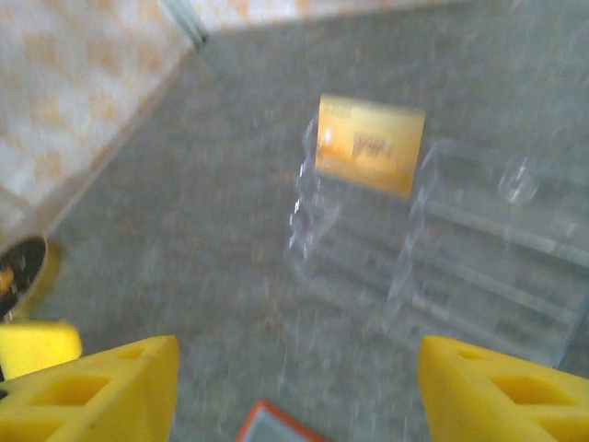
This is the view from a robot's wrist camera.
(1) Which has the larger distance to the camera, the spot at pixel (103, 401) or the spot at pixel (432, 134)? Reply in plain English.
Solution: The spot at pixel (432, 134) is more distant.
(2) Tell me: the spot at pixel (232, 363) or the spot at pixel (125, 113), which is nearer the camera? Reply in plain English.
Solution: Pretty sure it's the spot at pixel (232, 363).
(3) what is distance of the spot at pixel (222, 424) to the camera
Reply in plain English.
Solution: About 282 mm from the camera.
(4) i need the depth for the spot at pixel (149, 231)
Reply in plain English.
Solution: Roughly 455 mm from the viewpoint.
